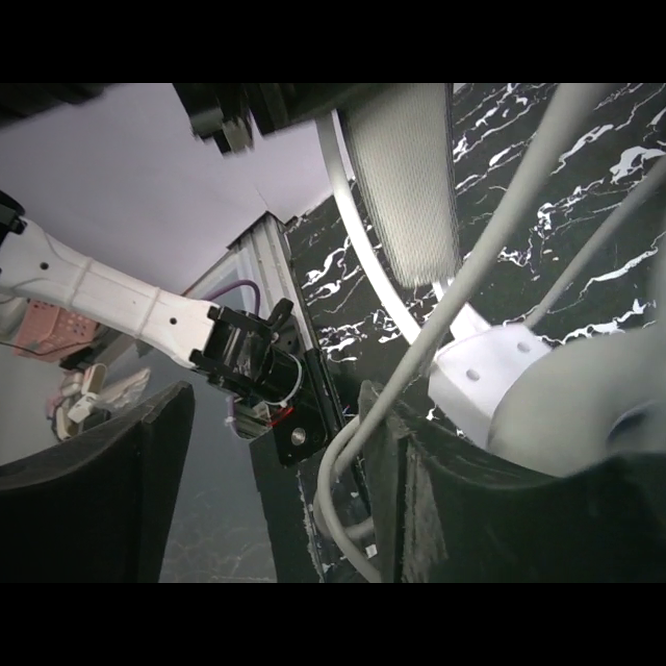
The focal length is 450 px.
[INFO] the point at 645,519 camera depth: 34 mm
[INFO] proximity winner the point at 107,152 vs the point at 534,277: The point at 534,277
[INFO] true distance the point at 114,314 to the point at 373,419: 357 mm
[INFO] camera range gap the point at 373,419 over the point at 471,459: 35 mm
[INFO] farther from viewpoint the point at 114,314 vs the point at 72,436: The point at 72,436
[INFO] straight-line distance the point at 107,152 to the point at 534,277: 552 mm
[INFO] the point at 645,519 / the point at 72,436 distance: 956 mm
